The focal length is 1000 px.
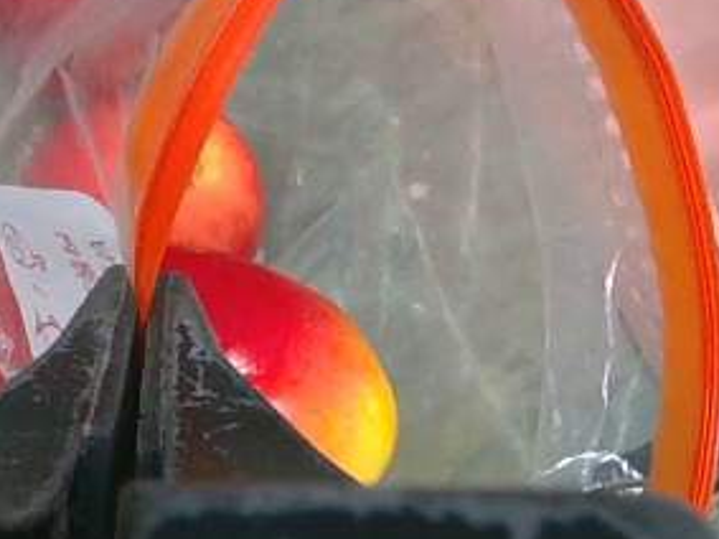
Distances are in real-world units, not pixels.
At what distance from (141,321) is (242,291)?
4.71 inches

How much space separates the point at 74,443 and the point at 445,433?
1.119 ft

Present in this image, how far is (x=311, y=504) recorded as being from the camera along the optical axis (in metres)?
0.035

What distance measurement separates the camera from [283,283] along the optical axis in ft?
0.816

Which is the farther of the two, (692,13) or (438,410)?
(692,13)

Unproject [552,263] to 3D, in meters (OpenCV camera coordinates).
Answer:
(0.079, -0.004, 0.438)

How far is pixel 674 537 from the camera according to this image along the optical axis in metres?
0.036

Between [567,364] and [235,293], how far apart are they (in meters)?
0.237

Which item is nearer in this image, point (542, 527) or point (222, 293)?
point (542, 527)

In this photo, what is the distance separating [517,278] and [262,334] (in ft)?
0.705

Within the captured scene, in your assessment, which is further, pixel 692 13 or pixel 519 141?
pixel 692 13

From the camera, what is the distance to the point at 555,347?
0.438 meters

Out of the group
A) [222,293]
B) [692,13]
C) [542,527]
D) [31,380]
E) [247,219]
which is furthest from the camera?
[692,13]

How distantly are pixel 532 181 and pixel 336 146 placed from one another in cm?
9.1

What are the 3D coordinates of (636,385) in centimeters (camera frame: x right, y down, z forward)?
(11.6, 4.8, 45.7)

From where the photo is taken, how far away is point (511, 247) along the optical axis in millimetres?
429

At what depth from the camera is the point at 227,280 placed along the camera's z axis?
0.240 metres

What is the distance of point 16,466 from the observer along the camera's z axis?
0.250 ft

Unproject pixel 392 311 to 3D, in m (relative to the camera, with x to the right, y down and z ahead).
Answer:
(0.012, 0.016, 0.404)

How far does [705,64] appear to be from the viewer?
472 mm

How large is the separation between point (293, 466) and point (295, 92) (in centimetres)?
31.5

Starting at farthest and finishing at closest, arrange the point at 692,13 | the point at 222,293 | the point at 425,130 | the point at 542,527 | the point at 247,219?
1. the point at 692,13
2. the point at 425,130
3. the point at 247,219
4. the point at 222,293
5. the point at 542,527

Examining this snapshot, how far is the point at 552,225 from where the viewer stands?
43.8cm
